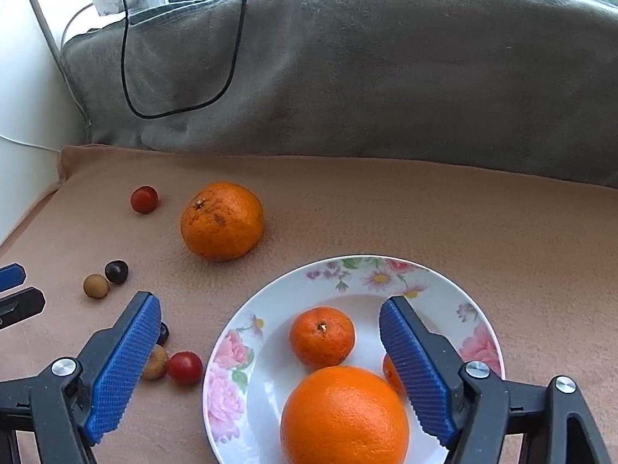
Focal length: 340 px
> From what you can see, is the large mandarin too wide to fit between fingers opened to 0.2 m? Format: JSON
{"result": false}
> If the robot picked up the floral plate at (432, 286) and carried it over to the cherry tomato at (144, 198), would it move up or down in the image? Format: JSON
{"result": "up"}
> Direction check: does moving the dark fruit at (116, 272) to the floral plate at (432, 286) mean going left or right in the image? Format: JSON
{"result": "right"}
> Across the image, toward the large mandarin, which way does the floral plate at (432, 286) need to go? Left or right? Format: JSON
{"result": "left"}
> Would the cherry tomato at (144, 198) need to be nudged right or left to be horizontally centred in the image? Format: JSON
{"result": "right"}
